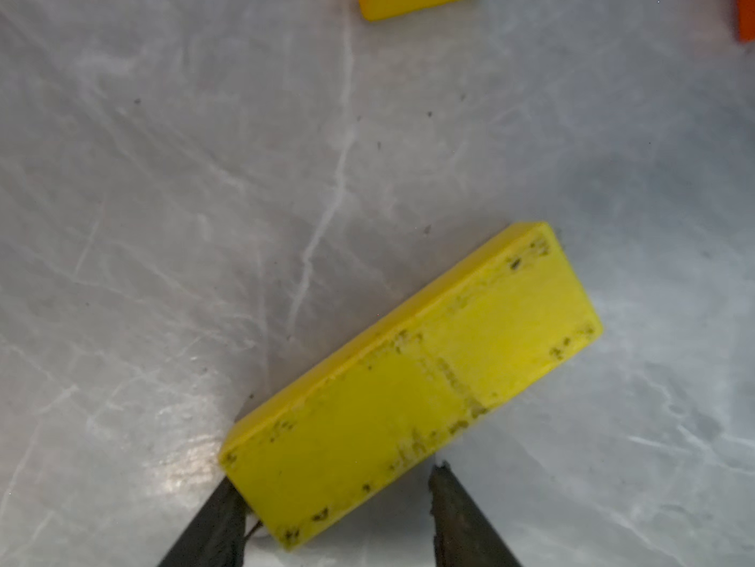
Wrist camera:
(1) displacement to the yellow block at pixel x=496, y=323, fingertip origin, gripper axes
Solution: right by 3.5 cm, then up by 4.3 cm, then forward by 0.8 cm
